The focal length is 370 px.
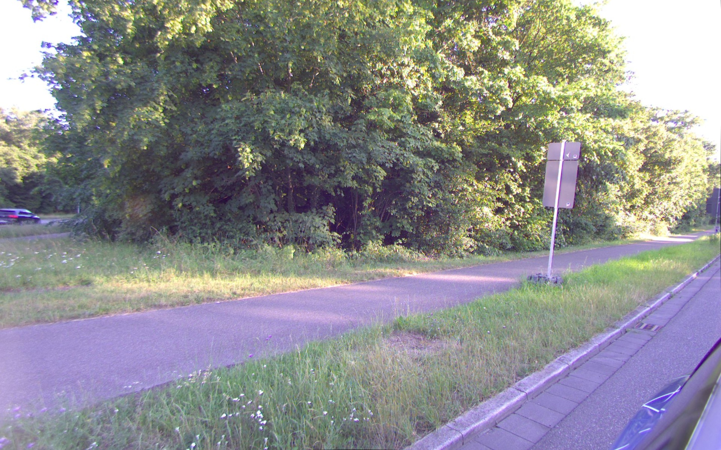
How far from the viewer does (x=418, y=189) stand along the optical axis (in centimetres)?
1311

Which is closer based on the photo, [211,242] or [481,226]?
[211,242]

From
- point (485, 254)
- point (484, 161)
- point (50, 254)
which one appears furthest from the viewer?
point (484, 161)

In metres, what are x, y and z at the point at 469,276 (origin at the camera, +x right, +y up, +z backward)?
(2.68, -1.27, -8.74)

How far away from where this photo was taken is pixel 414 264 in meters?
10.2

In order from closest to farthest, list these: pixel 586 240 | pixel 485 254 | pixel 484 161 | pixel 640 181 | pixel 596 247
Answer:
pixel 485 254 < pixel 484 161 < pixel 596 247 < pixel 586 240 < pixel 640 181

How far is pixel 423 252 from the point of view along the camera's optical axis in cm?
1247

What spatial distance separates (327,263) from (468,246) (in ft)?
19.8

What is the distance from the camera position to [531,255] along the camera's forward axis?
1353 centimetres

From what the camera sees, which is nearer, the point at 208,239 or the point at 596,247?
the point at 208,239

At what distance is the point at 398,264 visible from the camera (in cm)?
973

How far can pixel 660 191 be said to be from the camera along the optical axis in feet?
98.1

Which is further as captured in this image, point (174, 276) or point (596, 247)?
point (596, 247)

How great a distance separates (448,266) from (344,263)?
9.48ft

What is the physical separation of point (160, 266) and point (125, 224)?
14.9 feet

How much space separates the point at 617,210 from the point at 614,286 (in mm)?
22311

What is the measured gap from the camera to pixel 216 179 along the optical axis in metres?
9.72

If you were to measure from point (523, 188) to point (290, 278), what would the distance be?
36.5ft

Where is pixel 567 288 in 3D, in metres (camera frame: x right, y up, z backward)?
(4.02, -1.25, -7.08)

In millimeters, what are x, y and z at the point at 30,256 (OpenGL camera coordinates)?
(-7402, -785, -8484)

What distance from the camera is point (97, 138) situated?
8.73 metres

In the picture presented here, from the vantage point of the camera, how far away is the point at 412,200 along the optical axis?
11434 mm

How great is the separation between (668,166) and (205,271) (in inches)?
1434
